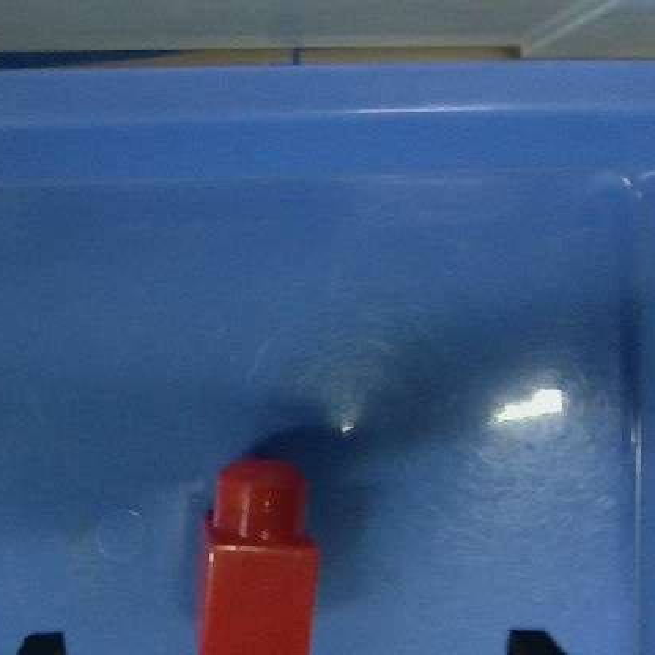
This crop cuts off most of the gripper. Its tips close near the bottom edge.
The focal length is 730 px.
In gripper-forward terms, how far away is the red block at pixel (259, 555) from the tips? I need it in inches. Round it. 2in.
